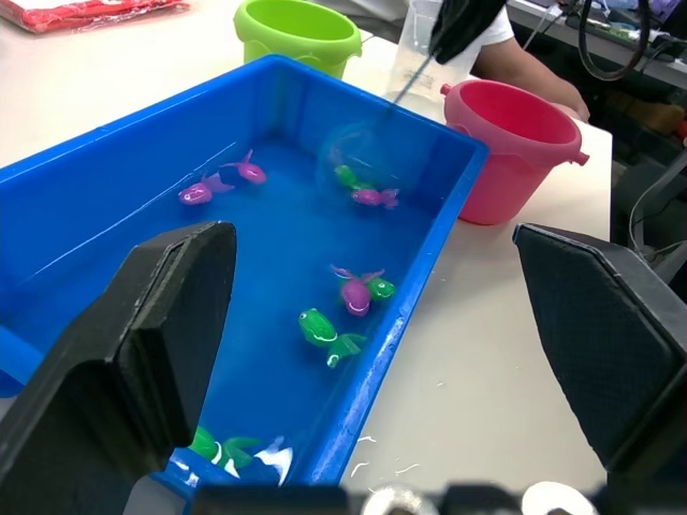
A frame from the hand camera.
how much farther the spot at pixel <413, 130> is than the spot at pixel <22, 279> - 11.3 centimeters.
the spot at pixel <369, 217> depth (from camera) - 33.2 centimeters.
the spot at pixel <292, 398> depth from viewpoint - 21.2 centimeters.
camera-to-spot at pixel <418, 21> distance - 47.6 centimeters.
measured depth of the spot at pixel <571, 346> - 7.5 centimeters.
